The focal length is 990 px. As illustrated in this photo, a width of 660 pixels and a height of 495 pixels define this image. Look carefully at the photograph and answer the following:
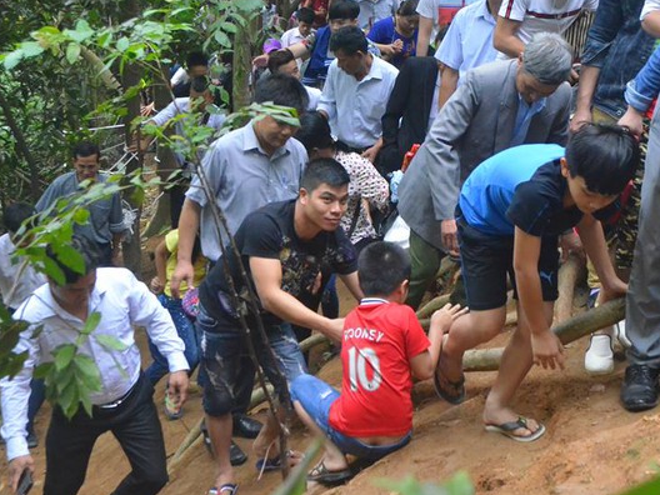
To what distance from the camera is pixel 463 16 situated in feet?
20.3

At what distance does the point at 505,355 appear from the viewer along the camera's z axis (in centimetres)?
439

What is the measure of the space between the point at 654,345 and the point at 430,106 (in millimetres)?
2969

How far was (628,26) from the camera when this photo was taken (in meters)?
4.99

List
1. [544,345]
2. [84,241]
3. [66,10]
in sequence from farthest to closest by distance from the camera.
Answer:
[66,10]
[84,241]
[544,345]

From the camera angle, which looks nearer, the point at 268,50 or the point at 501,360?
the point at 501,360

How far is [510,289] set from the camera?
568cm

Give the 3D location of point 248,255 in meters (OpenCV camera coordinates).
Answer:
(-0.39, 0.04, 4.66)

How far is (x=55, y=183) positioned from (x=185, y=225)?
200 centimetres

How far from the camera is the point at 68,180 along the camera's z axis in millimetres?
7026

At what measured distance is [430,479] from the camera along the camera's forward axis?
415 cm

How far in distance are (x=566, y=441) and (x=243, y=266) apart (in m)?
1.56

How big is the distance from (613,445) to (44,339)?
2447mm

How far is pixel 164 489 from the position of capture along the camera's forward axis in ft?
19.4

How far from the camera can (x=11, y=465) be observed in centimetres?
433

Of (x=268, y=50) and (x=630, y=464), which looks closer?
(x=630, y=464)

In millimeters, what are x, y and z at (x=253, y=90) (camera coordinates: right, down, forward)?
(-562, -1145, 7195)

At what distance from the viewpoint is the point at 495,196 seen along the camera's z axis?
161 inches

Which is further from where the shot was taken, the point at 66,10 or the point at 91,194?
the point at 66,10

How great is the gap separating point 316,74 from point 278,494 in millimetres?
8646

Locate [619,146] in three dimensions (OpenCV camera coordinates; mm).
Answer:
(1023, -356, 3531)

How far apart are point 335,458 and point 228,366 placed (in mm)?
786

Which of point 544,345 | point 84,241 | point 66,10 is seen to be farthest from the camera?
point 66,10
